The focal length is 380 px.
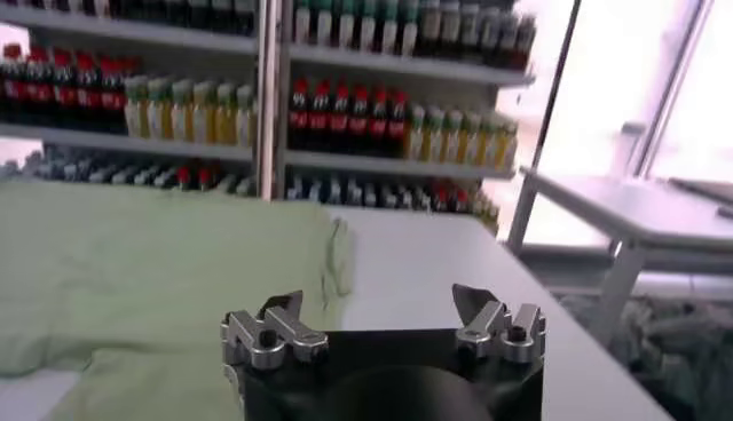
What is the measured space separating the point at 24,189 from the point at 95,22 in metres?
0.460

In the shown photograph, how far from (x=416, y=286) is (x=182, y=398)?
0.254m

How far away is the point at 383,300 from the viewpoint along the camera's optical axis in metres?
0.402

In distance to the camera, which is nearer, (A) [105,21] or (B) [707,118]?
(A) [105,21]

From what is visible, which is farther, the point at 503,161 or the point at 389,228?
the point at 503,161

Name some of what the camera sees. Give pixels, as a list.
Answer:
- shirt [139, 276]

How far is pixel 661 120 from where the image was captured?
2075 millimetres

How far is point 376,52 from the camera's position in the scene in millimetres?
890

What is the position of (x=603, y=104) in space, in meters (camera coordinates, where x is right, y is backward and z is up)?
(1.244, -2.021, 0.590)

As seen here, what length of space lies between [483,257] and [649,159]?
2226mm

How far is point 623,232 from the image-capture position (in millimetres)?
749

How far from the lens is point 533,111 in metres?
1.866

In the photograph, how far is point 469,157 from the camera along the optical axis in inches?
38.92

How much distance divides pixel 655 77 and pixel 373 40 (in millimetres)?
1892

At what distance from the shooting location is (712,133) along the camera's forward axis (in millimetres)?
2127

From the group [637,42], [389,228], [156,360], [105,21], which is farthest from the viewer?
[637,42]

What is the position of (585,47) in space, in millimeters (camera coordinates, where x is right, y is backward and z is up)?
(1069, -1874, 832)

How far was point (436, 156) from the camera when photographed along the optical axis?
3.207ft
